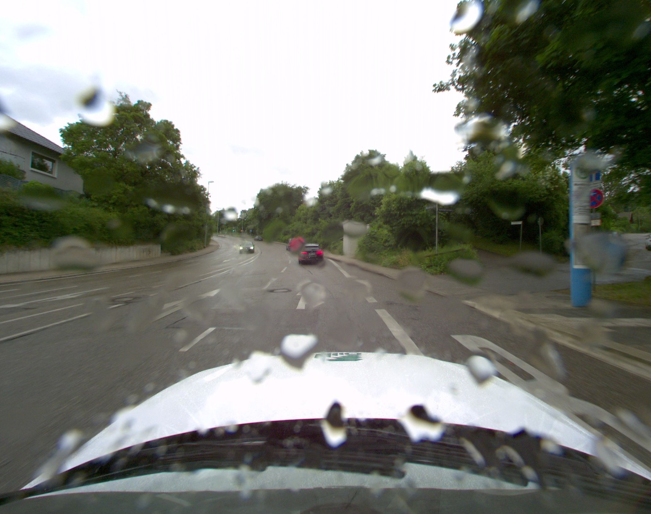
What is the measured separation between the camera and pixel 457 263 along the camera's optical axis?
13.9 metres

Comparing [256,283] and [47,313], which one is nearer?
[47,313]

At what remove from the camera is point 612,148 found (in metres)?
7.21

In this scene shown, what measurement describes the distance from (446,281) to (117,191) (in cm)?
2449

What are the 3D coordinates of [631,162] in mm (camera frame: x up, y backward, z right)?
(2122, -6214, 6991)

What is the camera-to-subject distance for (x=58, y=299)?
8666 mm

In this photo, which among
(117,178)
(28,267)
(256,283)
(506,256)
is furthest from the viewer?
(117,178)

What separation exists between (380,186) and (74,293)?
3116 cm

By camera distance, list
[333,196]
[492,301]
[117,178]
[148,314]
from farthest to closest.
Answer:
1. [333,196]
2. [117,178]
3. [492,301]
4. [148,314]

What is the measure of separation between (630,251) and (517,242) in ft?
52.0

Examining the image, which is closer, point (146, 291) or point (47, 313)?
point (47, 313)

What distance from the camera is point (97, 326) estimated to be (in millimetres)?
5690

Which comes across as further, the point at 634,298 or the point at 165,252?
the point at 165,252

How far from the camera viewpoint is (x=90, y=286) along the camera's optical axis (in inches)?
449

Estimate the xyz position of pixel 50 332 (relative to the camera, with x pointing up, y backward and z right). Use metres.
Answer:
(-1.32, -5.39, -4.93)

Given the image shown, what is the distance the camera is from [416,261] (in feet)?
49.9

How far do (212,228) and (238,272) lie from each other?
130 feet

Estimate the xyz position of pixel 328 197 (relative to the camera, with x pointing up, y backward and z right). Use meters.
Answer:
(11.59, -55.65, 0.70)

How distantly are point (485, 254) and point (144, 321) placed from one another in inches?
778

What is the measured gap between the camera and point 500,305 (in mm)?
6554

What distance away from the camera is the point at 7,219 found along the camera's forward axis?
15094mm

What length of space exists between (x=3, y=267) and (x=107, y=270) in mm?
4253

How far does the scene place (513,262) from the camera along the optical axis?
55.3 feet
